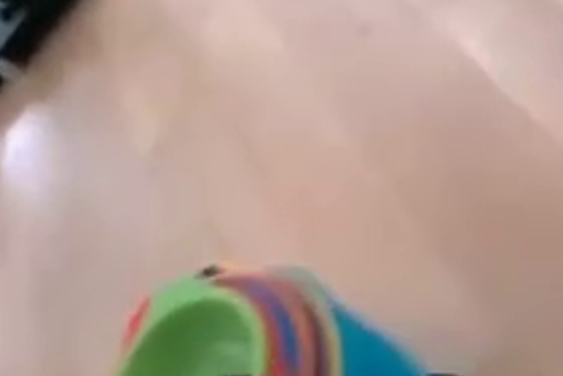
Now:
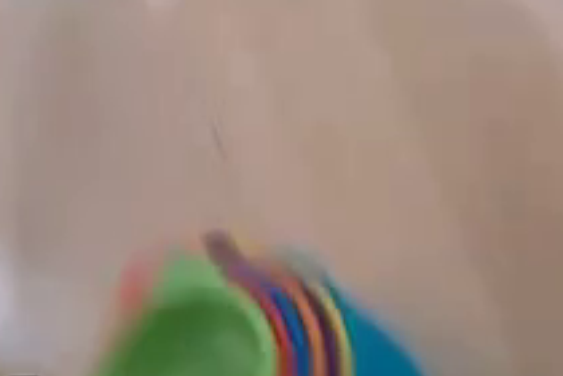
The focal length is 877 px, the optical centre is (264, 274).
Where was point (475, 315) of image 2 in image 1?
[459, 309]
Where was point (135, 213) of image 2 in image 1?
hidden
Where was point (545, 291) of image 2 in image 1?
[516, 271]
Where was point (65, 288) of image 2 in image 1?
out of view
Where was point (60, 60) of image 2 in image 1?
[68, 210]
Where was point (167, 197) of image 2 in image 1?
hidden
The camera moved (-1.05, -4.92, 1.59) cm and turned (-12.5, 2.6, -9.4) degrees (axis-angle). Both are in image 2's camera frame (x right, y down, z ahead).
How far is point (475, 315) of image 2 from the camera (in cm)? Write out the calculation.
In image 1: (459, 309)
Lens distortion: small
Without the rotation = (459, 309) rotated by (12.5, -2.6, 9.4) degrees = (427, 146)
Disparity in y = 146 − 315 = -169 px
Pixels from centre = 146 − 274 = -128 px
Depth = (focal length × move down − pixels from centre × move ahead) / disparity = (877 × (-4.92) − (-128) × 1.59) / (-169) = (-4314.84 − (-203.52)) / (-169) = -4111.32 / (-169) = 24.3 cm
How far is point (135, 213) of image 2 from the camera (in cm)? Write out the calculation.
In image 1: hidden, so can't triangulate
Estimated depth ≈ 35.7 cm
